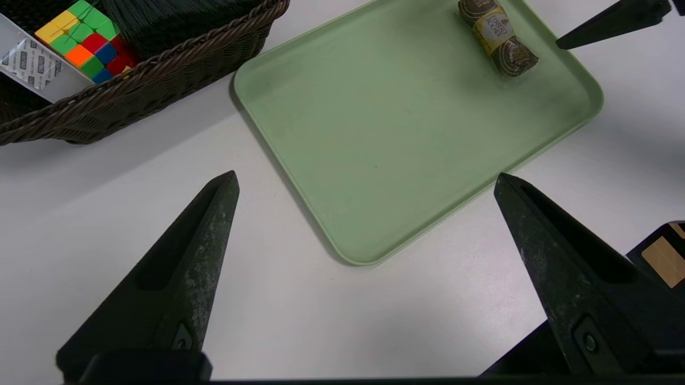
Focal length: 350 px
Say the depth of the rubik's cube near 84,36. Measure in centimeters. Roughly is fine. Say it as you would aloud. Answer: thirty-two centimetres
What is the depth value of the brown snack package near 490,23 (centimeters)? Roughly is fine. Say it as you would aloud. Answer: forty centimetres
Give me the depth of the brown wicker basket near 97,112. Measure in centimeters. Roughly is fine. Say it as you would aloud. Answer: thirty-one centimetres
